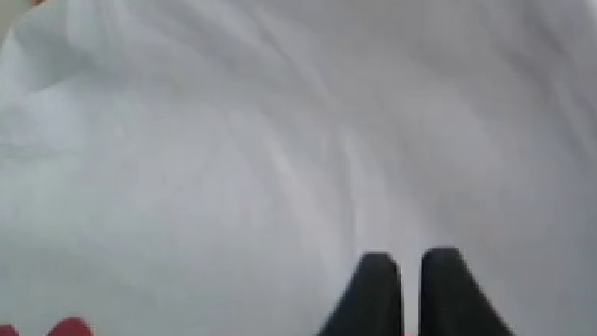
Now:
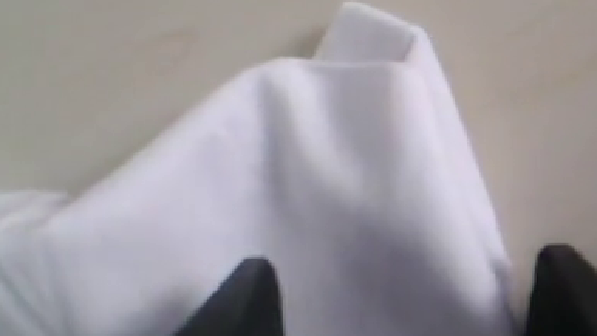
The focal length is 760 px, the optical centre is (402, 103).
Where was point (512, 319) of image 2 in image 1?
on the gripper
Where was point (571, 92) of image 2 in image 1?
out of view
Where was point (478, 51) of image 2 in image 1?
out of view
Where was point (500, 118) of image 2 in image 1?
out of view
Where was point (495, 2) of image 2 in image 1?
out of view
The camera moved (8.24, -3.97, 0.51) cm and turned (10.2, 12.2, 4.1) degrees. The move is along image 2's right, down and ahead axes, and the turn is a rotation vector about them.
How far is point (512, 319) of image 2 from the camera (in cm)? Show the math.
Match in image 1: it moves with the camera, so can't triangulate
Depth by eye ≈ 10.6 cm
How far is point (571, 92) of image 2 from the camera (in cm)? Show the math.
Match in image 1: out of view, so can't triangulate
Depth by eye ≈ 13.4 cm
